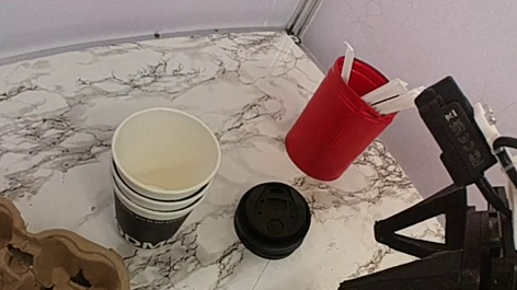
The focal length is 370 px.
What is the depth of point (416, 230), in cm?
53.8
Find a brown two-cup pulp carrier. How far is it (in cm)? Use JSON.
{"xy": [57, 287], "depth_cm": 31.7}
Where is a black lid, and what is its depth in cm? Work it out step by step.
Location: (271, 218)
Endpoints: (255, 253), (289, 186)
Apparent size = sqrt((289 - 255)^2 + (253 - 186)^2) = 75 px
Actual size: about 9.0 cm
Distance from the camera = focal length * actual size / apparent size = 370 * 9.0 / 75 = 44.4 cm
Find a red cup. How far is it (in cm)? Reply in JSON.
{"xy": [336, 125], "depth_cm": 44.8}
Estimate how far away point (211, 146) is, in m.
0.310
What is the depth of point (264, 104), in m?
0.583
